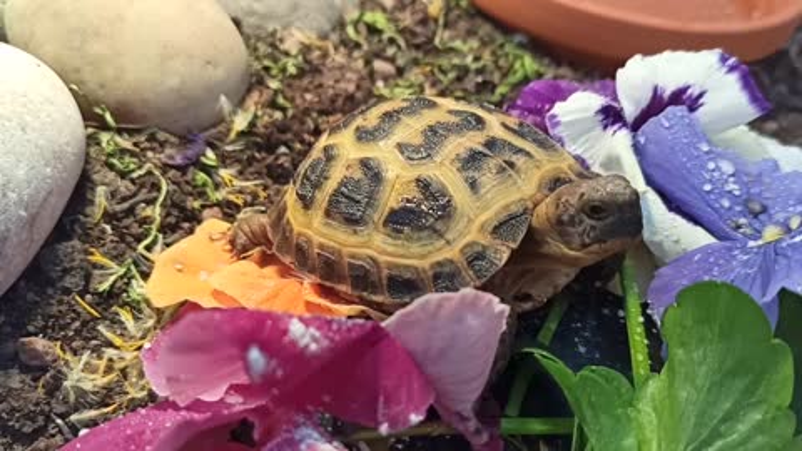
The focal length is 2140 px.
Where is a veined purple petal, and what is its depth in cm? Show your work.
Pixel: (690, 89)
Endpoints: (615, 81), (762, 96)
Span in the image = sqrt((762 - 615)^2 + (96 - 81)^2) = 148 px
Real span: about 2.9 cm
Distance from the camera = focal length * real span / span in the image = 2140 * 2.9 / 148 = 41.9 cm
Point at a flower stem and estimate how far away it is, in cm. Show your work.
Pixel: (505, 428)
Endpoints: (345, 440), (573, 423)
Span in the image = sqrt((573 - 345)^2 + (440 - 423)^2) = 229 px
Real span: about 4.0 cm
Distance from the camera = focal length * real span / span in the image = 2140 * 4.0 / 229 = 37.4 cm
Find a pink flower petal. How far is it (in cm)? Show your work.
Pixel: (291, 366)
Endpoints: (147, 349), (428, 383)
Span in the image = sqrt((428 - 147)^2 + (383 - 349)^2) = 283 px
Real span: about 4.4 cm
Distance from the camera = focal length * real span / span in the image = 2140 * 4.4 / 283 = 33.3 cm
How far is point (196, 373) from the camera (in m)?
0.338
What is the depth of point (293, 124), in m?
0.463
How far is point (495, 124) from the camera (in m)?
0.397
